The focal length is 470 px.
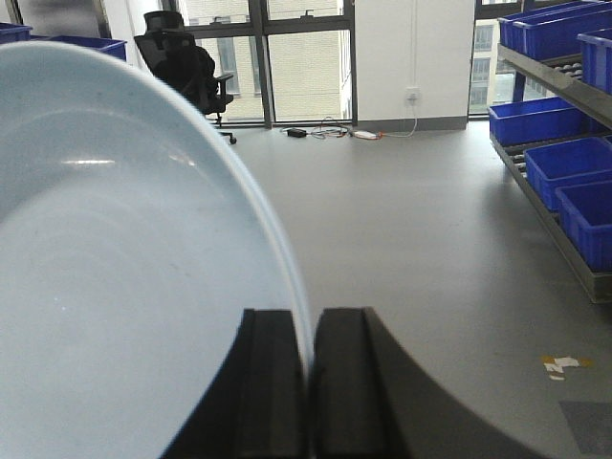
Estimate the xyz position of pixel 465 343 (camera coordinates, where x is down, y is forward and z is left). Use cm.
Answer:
(42.5, 156.2, -52.0)

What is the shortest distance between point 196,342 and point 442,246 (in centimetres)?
210.9

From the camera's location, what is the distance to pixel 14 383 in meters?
0.162

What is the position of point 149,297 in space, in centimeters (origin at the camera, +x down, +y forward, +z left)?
(2.8, 16.0, 5.2)

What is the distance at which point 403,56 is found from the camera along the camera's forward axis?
12.211ft

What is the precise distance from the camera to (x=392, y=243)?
2211mm

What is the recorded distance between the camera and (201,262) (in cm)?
15.1

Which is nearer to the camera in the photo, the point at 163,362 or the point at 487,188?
the point at 163,362

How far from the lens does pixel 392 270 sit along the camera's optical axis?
200.4 centimetres

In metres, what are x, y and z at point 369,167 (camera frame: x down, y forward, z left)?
(-0.308, 3.182, -0.426)

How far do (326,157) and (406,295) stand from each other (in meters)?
1.787

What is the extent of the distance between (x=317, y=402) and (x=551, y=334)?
5.676 feet

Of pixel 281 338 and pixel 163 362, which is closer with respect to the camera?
pixel 281 338

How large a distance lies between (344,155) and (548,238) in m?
1.627

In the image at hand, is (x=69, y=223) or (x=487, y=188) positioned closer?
(x=69, y=223)

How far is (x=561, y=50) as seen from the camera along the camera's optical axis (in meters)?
2.120

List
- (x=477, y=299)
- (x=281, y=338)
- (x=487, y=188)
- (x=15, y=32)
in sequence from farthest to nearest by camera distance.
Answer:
(x=487, y=188) → (x=15, y=32) → (x=477, y=299) → (x=281, y=338)

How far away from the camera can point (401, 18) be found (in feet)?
11.868

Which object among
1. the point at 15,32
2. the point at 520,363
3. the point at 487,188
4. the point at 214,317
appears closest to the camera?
the point at 214,317

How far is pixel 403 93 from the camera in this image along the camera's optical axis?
3.827m

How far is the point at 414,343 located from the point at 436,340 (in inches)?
2.94

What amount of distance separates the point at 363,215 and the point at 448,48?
1.844 meters

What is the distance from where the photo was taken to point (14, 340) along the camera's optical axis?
16.3 cm
